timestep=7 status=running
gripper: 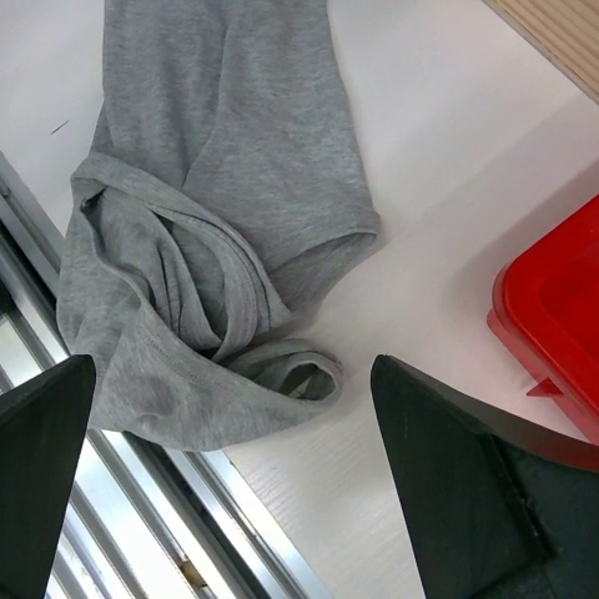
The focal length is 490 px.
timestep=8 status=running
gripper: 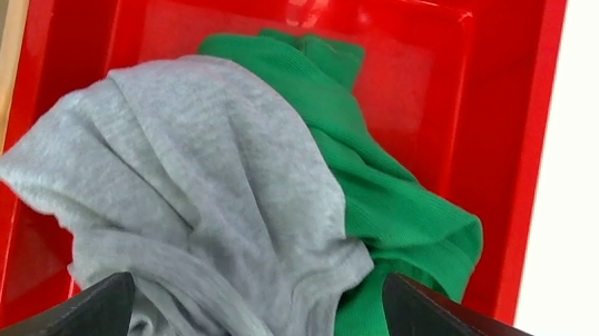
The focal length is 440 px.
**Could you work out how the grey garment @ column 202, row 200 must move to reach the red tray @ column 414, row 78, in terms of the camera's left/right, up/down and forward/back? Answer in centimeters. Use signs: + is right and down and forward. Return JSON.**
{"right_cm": 13.4, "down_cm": -9.7, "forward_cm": 13.7}

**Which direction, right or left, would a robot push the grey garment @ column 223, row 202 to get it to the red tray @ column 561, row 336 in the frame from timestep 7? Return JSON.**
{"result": "right"}

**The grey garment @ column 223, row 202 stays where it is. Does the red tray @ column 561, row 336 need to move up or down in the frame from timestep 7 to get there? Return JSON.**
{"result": "up"}

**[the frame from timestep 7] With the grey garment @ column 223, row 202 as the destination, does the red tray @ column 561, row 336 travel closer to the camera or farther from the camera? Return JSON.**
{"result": "farther"}

